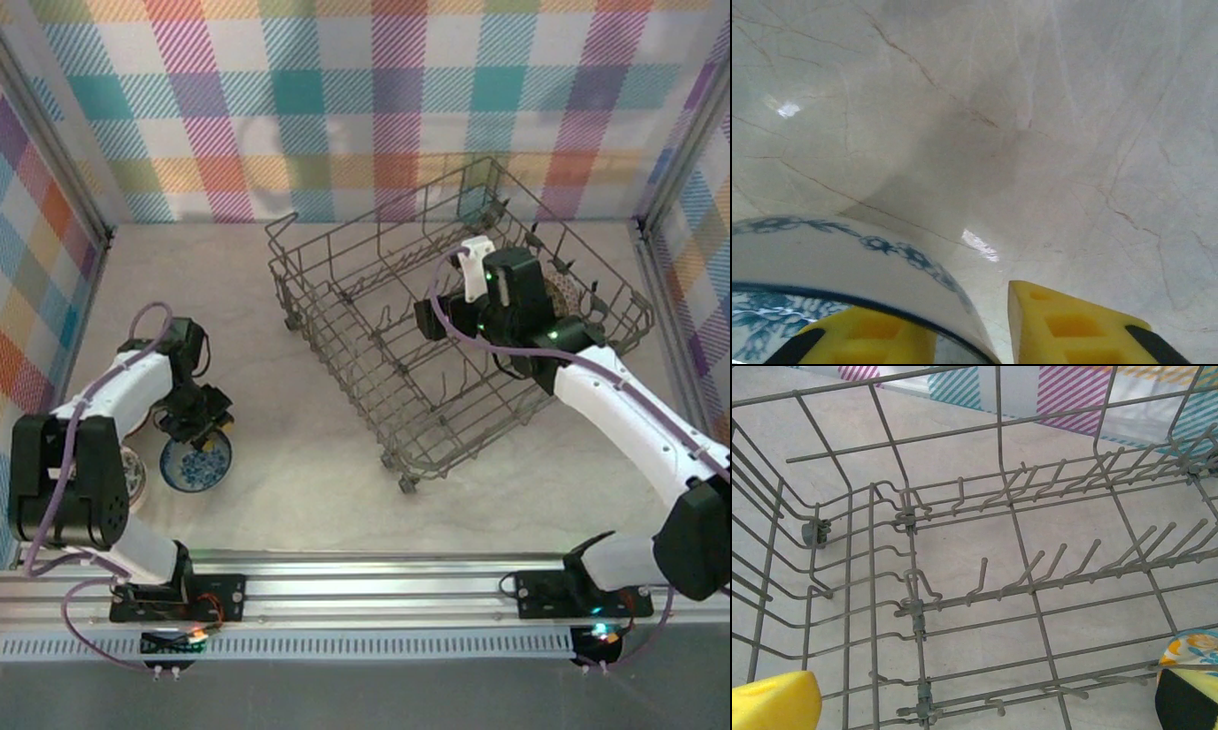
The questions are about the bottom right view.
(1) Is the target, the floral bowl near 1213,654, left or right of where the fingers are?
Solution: right
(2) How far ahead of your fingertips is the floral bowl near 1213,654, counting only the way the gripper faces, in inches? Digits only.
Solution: 4.5
